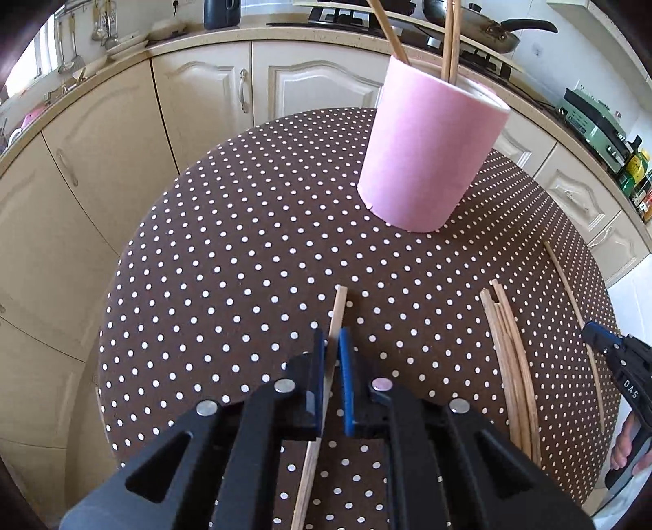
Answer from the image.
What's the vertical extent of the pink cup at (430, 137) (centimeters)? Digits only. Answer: 10.7
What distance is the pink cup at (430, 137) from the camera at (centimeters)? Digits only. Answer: 11.3
